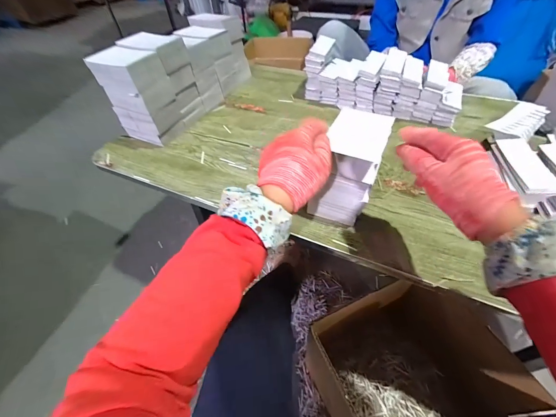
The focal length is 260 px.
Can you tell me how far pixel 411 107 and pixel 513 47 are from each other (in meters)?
1.17

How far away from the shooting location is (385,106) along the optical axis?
627 mm

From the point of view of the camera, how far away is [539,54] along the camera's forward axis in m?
1.21

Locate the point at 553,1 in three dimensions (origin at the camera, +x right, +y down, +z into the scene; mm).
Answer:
(1130, -849, 1084)

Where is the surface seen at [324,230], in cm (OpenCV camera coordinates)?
(7.6, 3.6, 42.9)

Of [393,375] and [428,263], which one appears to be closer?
[428,263]

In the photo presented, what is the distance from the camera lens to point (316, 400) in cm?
67.6

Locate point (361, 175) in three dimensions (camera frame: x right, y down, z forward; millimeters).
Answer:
(114, -45, 359)

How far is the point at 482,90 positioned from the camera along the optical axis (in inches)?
30.12

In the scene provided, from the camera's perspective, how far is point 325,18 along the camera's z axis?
2283 millimetres

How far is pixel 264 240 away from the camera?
25.9 centimetres

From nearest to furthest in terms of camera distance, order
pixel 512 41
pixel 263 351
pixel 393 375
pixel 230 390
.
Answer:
pixel 230 390 < pixel 263 351 < pixel 393 375 < pixel 512 41

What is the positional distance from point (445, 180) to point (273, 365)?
351 mm

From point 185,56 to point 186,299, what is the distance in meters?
0.55

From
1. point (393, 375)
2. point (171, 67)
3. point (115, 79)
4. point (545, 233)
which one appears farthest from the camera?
point (393, 375)

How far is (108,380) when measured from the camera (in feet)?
0.68

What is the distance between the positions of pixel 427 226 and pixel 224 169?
0.39 meters

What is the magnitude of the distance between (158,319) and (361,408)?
547mm

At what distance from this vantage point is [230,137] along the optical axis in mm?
617

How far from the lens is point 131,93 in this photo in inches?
19.86

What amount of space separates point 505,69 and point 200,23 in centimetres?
148.1

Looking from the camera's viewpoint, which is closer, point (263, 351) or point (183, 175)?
point (263, 351)

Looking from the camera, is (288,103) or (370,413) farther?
(288,103)
